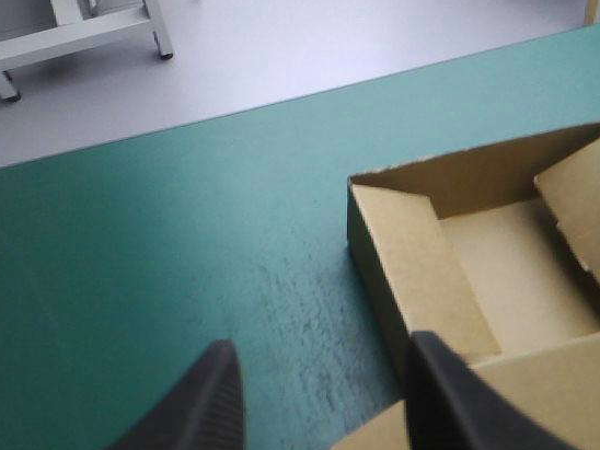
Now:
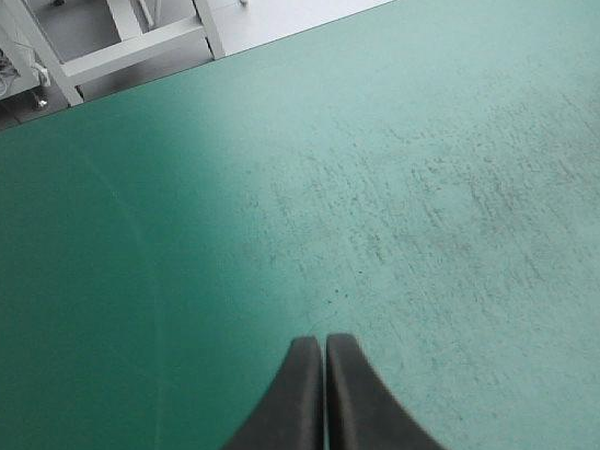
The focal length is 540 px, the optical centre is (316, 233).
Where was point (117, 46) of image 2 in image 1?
[53, 31]
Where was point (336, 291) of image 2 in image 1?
[282, 443]
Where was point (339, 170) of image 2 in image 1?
[292, 287]
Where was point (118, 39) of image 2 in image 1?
[55, 23]
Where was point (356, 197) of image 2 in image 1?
[308, 323]
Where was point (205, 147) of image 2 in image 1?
[146, 241]
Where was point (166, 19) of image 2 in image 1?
[111, 2]
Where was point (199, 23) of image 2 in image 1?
[147, 17]
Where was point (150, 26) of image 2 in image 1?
[92, 8]
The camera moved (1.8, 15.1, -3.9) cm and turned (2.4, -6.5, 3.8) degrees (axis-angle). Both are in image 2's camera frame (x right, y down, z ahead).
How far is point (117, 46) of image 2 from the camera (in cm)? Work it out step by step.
Match in image 1: (53, 31)
Lens distortion: small
With the camera's turn undone = (53, 31) rotated by (-2.4, 6.5, -3.8) degrees = (117, 80)
Parallax in y = 80 - 46 = 34 px
Pixels from centre = 80 - 233 = -153 px
Depth = (focal length * move down - pixels from centre * move ahead) / parallax = (540 * 15.1 - (-153) * (-3.9)) / 34 = (8154 - 596.7) / 34 = 7557.3 / 34 = 222.3 cm
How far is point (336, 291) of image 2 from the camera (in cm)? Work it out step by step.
Match in image 1: (282, 443)
Lens distortion: small
With the camera's turn undone = (282, 443) rotated by (-2.4, 6.5, -3.8) degrees = (358, 469)
Parallax in y = 469 - 291 = 178 px
Pixels from centre = 469 - 233 = 236 px
Depth = (focal length * move down - pixels from centre * move ahead) / parallax = (540 * 15.1 - 236 * (-3.9)) / 178 = (8154 - (-920.4)) / 178 = 9074.4 / 178 = 51.0 cm
